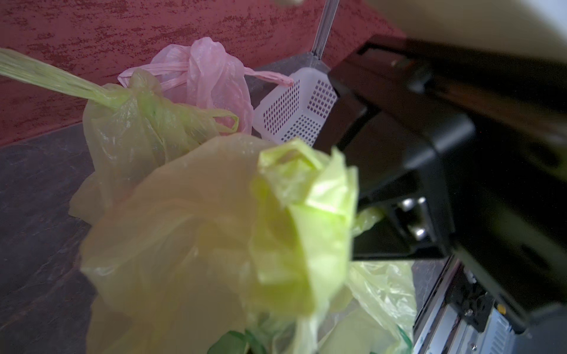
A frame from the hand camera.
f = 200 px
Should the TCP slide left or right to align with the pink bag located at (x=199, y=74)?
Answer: left
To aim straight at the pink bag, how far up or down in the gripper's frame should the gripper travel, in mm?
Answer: up 79 millimeters
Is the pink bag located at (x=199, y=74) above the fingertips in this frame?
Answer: yes
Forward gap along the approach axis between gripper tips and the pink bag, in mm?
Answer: 313 millimeters
